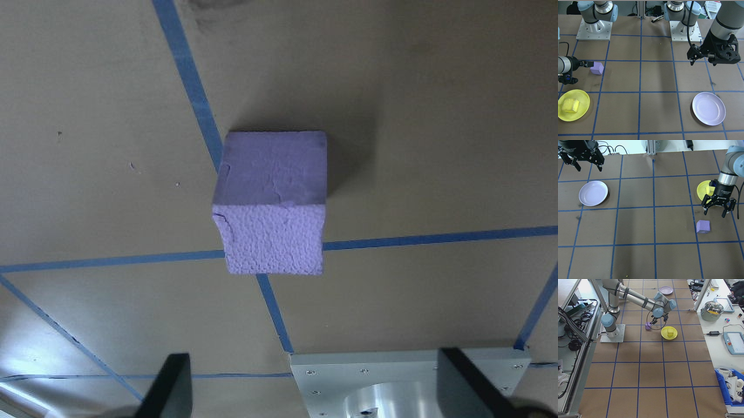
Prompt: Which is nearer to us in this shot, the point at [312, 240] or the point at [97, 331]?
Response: point at [312, 240]

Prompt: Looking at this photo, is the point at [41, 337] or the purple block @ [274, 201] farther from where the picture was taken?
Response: point at [41, 337]

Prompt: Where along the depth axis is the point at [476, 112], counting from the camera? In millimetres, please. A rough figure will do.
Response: 221

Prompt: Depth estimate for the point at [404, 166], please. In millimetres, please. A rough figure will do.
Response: 249

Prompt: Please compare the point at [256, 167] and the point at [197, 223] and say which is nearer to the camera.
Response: point at [256, 167]

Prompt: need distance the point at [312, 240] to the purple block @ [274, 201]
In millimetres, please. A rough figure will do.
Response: 31

